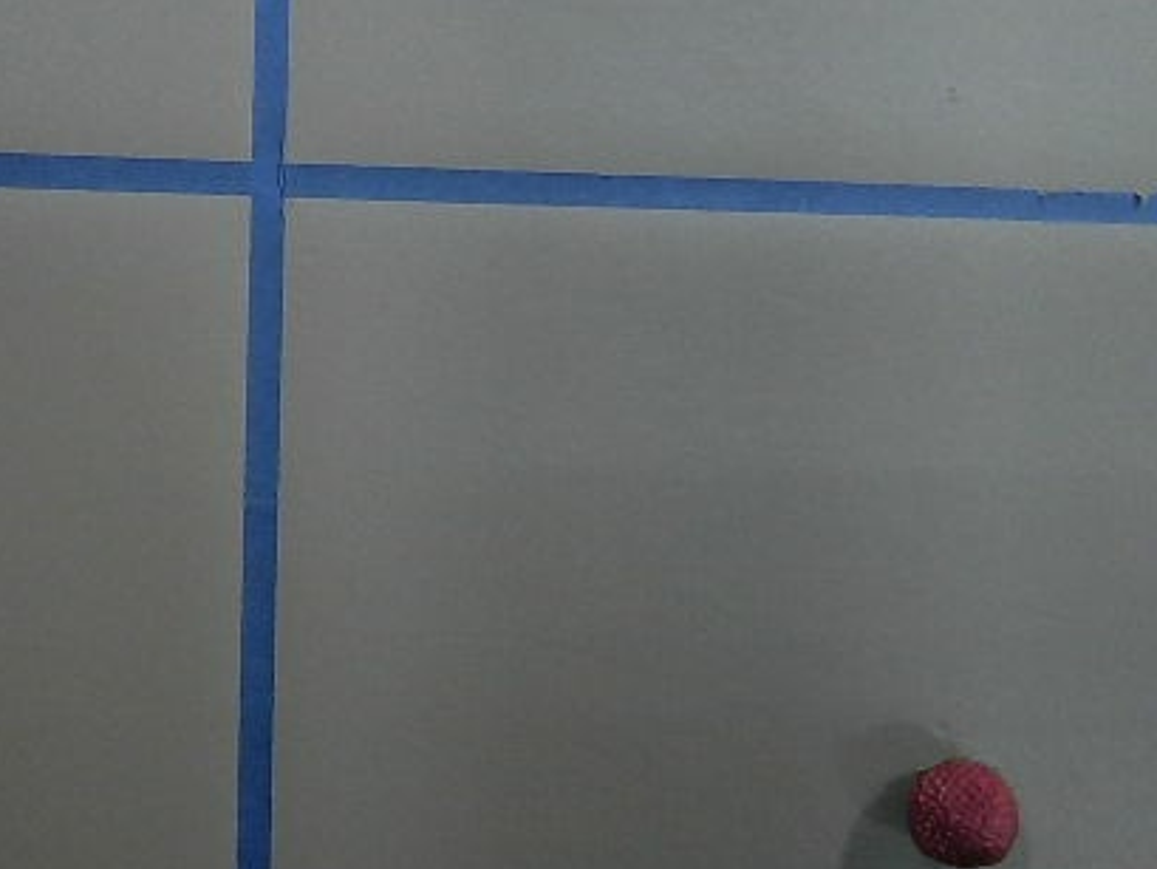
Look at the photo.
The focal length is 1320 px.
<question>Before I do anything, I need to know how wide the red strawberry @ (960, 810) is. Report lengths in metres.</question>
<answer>0.029 metres</answer>
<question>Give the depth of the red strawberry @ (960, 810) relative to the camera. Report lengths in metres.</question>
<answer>0.371 metres</answer>
